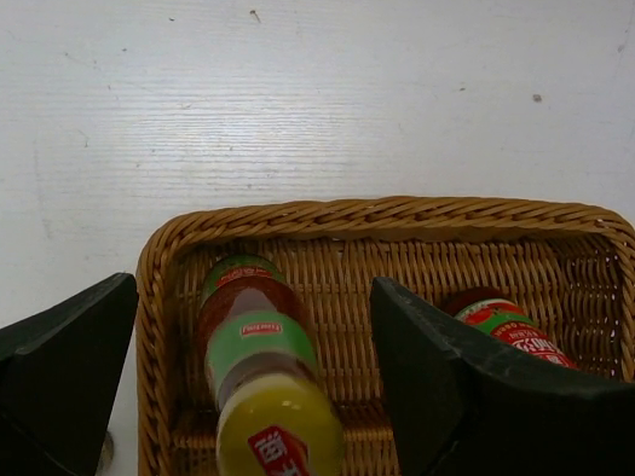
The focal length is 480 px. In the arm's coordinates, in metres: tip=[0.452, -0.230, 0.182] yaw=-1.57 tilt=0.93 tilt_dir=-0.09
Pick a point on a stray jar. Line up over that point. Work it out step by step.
Stray jar: at (281, 440)
Spot straight below the gripper: (239, 276)
Gap right in the image ≈ 0.005 m
Gap up in the image ≈ -0.035 m
Image right, in the arm's axes = (cos(yaw), sin(yaw)) = (cos(-1.57), sin(-1.57)) = (0.001, -1.000)
Image up, in the arm's axes = (-sin(yaw), cos(yaw)) = (1.000, 0.001)
Move = gap right × image right + gap up × image up = 0.005 × (0.001, -1.000) + (-0.035) × (1.000, 0.001) = (-0.035, -0.005) m
New position = tip + move = (0.452, -0.230) + (-0.035, -0.005) = (0.417, -0.235) m
Length of the move = √((-0.035)² + (-0.005)²) = 0.035 m
Lined up already (within 0.02 m)? 0.035 ≥ 0.02, so no
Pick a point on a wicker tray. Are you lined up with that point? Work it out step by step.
Wicker tray: at (569, 261)
Spot straight below the gripper: (239, 276)
Gap right in the image ≈ 0.224 m
Gap up in the image ≈ 0.006 m
Image right, in the arm's axes = (cos(yaw), sin(yaw)) = (cos(-1.57), sin(-1.57)) = (0.001, -1.000)
Image up, in the arm's axes = (-sin(yaw), cos(yaw)) = (1.000, 0.001)
Move = gap right × image right + gap up × image up = 0.224 × (0.001, -1.000) + 0.006 × (1.000, 0.001) = (0.006, -0.224) m
New position = tip + move = (0.452, -0.230) + (0.006, -0.224) = (0.458, -0.454) m
Length of the move = √(0.006² + (-0.224)²) = 0.224 m
Lined up (within 0.02 m)? 0.224 ≥ 0.02, so no
